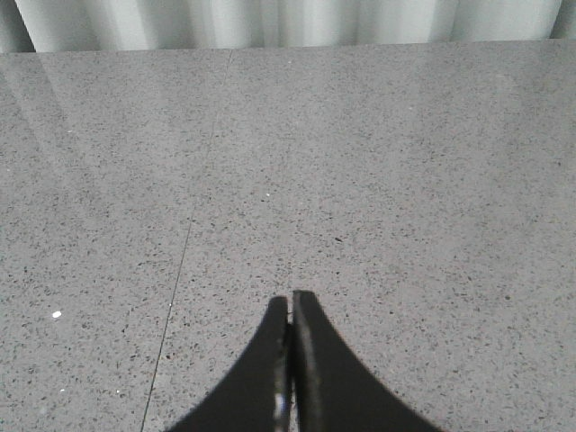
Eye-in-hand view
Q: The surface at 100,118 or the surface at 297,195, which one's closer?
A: The surface at 297,195 is in front.
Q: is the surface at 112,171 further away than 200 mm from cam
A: yes
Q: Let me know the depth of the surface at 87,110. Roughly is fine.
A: Approximately 516 mm.
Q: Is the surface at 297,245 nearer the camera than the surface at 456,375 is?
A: no
